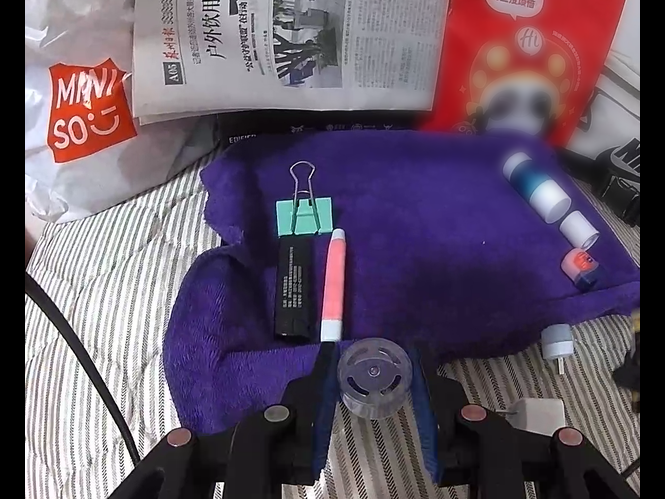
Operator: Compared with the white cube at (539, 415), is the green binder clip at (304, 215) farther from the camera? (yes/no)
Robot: yes
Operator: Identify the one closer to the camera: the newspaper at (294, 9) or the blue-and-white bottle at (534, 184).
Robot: The newspaper, it seems.
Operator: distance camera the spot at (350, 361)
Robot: Close to 11.3 centimeters.
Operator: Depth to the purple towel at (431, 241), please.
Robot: 24.3 centimeters or so.
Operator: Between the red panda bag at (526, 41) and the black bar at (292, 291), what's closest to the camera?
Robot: the black bar
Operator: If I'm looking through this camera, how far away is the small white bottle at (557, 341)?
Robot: Somewhere near 16.8 centimeters.
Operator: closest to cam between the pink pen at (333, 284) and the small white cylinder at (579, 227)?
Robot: The pink pen is nearer the lens.
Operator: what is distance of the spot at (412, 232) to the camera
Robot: 24.8 centimeters, roughly.
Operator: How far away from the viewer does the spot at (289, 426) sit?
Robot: The spot at (289, 426) sits about 7.4 centimeters away.
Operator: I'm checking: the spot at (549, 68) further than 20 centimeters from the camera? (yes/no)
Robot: yes
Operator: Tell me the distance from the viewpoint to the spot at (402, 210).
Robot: Roughly 26.5 centimeters from the viewpoint.
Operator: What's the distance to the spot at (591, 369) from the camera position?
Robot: Roughly 17.1 centimeters from the viewpoint.
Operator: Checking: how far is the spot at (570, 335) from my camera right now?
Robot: It's about 16.8 centimeters away.
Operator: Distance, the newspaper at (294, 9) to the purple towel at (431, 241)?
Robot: About 22.5 centimeters, straight-line.
